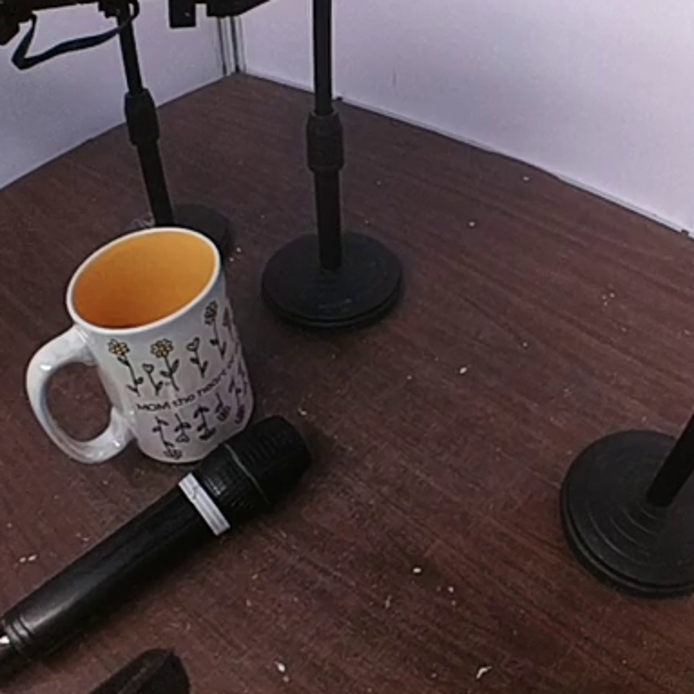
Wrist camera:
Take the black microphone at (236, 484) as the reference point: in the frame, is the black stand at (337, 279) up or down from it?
Up
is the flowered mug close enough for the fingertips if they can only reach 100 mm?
No
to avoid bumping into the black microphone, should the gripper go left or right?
Right
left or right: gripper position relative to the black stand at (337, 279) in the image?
Right
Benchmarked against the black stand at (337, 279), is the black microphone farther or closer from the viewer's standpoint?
Closer
